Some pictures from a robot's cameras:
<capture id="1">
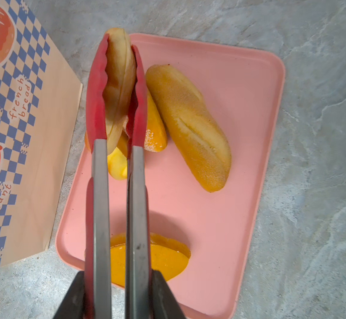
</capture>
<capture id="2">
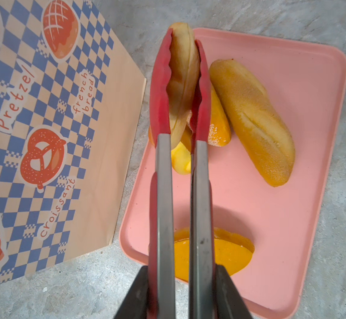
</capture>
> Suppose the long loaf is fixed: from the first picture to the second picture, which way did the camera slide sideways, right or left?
Left
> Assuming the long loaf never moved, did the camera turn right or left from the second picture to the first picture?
Right
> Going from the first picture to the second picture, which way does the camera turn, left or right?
Left
